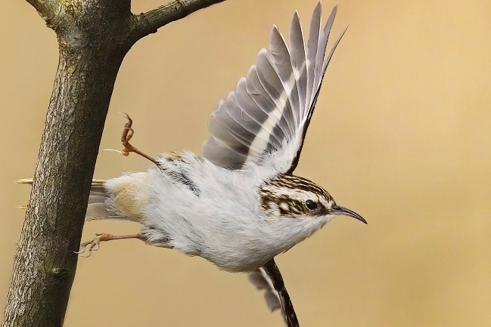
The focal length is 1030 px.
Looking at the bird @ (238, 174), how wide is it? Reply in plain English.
About 100 millimeters.

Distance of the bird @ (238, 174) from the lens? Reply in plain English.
Roughly 361 millimeters from the viewpoint.

